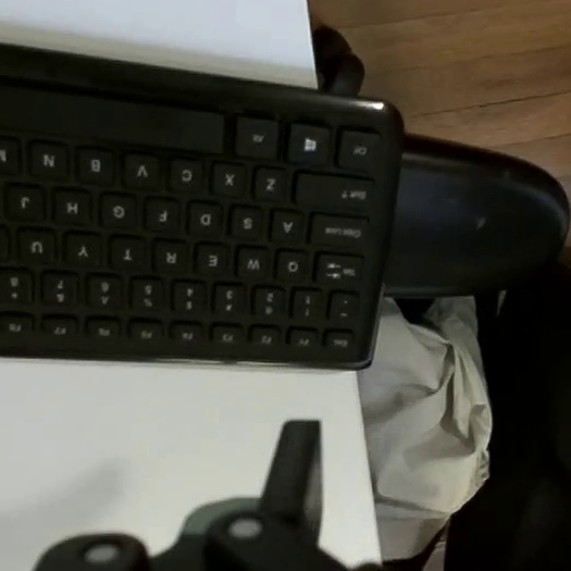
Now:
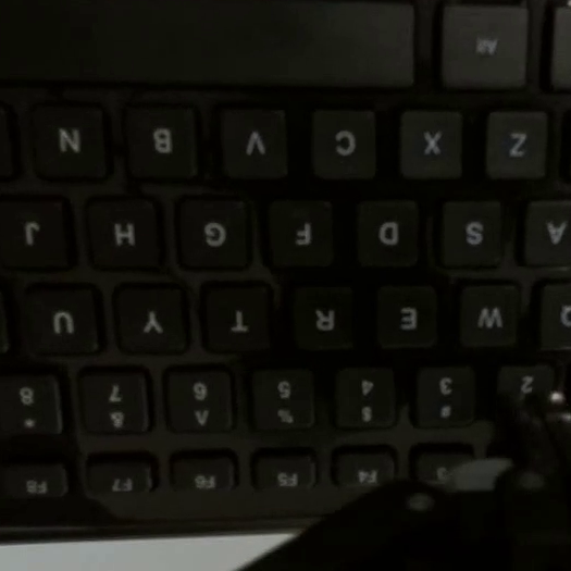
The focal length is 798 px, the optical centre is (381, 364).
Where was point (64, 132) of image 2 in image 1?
[46, 156]
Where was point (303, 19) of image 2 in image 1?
[170, 116]
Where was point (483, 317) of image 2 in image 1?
[250, 263]
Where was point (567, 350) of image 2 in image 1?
[290, 283]
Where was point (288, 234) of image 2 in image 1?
[156, 215]
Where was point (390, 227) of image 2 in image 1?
[206, 217]
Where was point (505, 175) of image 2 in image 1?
[263, 197]
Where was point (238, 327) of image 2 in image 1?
[127, 257]
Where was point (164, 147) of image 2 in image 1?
[96, 168]
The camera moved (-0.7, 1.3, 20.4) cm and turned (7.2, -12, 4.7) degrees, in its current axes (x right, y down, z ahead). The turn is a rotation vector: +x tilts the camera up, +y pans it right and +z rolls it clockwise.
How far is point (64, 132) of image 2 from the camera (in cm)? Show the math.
In image 1: (46, 156)
Lens distortion: small
Corrected for the turn = (46, 156) rotated by (-7.2, 12, -4.7) degrees = (224, 289)
Parallax in x = 224 − 64 = 160 px
Pixels from centre = 224 − 381 = -157 px
Depth = (focal length × move right − pixels from centre × move ahead) ÷ parallax = (798 × (-0.7) − (-157) × 20.4) ÷ 160 = (-558.6 − (-3202.8)) ÷ 160 = 2644.2 ÷ 160 = 16.5 cm
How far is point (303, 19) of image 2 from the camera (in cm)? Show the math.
In image 1: (170, 116)
Lens distortion: small
Corrected for the turn = (170, 116) rotated by (-7.2, 12, -4.7) degrees = (331, 239)
Parallax in y = 239 − 19 = 220 px
Pixels from centre = 239 − 364 = -125 px
Depth = (focal length × move down − pixels from centre × move ahead) ÷ parallax = (798 × 1.3 − (-125) × 20.4) ÷ 220 = (1037.4 − (-2550)) ÷ 220 = 3587.4 ÷ 220 = 16.3 cm
